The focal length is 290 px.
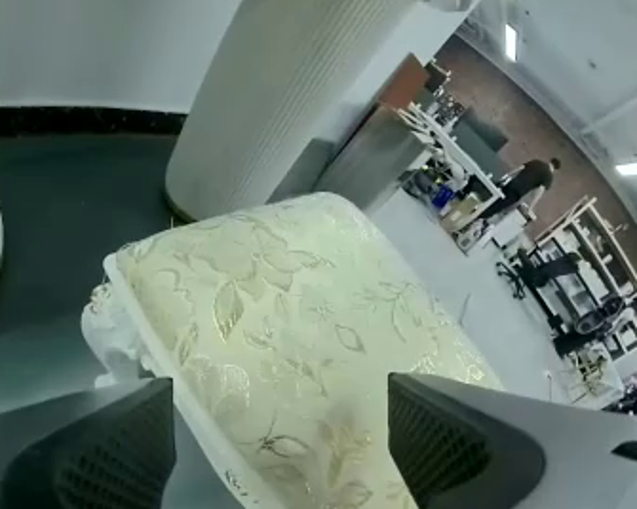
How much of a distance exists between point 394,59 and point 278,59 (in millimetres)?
1196

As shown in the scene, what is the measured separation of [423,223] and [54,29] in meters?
3.01

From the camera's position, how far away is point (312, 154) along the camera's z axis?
1.55 meters

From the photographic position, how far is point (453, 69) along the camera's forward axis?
4.75 meters

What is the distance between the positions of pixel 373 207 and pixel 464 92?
16.152 feet

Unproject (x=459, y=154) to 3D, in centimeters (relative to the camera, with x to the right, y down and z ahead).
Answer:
(163.2, -112.2, 304.3)

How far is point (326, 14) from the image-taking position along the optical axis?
37.0 centimetres

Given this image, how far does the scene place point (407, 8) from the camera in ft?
1.32

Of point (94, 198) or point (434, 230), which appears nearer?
point (94, 198)

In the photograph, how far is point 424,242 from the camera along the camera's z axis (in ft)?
8.52

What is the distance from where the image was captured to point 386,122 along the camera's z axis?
1409 millimetres

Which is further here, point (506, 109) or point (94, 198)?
point (506, 109)

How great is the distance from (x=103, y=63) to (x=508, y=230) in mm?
5862

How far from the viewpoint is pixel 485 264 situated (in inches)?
139.50

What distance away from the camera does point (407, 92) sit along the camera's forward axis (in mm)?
1599

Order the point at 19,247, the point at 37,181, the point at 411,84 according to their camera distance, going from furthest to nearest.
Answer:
the point at 411,84 > the point at 37,181 > the point at 19,247

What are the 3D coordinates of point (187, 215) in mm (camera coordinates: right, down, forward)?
(-325, -96, 661)

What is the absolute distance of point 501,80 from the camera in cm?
445.5

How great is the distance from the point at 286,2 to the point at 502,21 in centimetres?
524.2

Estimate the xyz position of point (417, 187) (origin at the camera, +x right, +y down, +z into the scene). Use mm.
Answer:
(1138, -760, 3163)

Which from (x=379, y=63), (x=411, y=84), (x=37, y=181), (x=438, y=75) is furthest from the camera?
(x=438, y=75)

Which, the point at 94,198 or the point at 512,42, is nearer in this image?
the point at 94,198

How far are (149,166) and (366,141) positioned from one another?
46.07 inches
